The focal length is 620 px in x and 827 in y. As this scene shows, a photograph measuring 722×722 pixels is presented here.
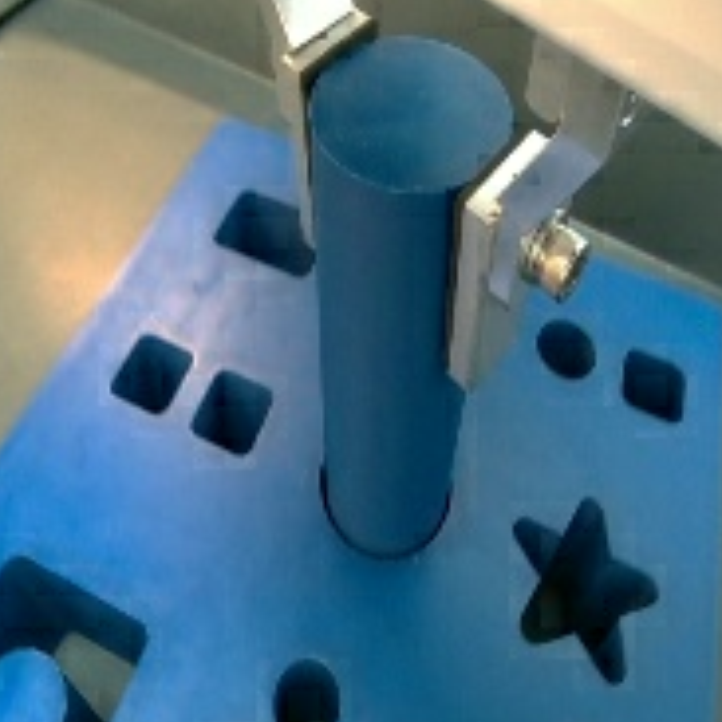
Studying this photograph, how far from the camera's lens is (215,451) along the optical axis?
20.3cm

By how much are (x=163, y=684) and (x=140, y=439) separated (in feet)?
0.21

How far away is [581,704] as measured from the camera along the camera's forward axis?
0.17 meters

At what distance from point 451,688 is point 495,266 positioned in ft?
0.33

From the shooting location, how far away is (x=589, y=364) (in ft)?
0.77

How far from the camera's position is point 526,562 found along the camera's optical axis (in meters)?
0.19

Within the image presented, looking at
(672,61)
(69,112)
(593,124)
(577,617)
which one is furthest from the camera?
(69,112)

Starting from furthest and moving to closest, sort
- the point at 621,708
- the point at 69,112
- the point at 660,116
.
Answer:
the point at 69,112 → the point at 660,116 → the point at 621,708

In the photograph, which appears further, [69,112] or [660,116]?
[69,112]

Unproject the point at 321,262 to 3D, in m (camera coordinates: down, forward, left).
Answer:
(-0.015, 0.129, 0.008)

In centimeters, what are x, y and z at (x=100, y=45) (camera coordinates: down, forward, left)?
(-14.9, 39.7, 16.4)

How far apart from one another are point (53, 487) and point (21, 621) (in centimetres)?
3.5

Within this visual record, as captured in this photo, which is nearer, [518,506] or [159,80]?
[518,506]

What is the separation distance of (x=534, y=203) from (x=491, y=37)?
0.24 meters

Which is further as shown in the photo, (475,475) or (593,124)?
(475,475)

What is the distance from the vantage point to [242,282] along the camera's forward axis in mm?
240

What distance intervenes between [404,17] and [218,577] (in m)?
0.25

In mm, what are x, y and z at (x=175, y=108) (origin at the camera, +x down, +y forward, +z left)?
(-111, 370, 109)

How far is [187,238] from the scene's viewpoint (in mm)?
250

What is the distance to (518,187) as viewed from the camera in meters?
0.11

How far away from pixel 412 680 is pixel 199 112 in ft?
0.94

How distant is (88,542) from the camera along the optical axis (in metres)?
0.19

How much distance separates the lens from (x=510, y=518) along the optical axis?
7.70 inches
